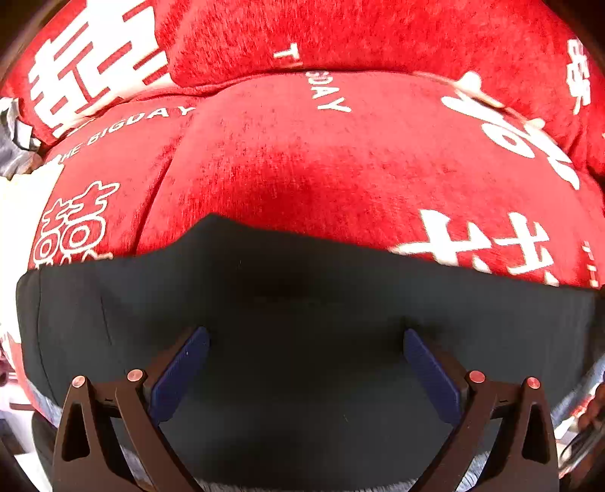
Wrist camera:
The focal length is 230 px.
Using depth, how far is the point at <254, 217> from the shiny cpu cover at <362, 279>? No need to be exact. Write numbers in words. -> not in this picture
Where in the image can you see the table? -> not in the image
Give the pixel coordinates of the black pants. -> <302, 303>
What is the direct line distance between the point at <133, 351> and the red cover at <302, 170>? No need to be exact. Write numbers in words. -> seventeen centimetres
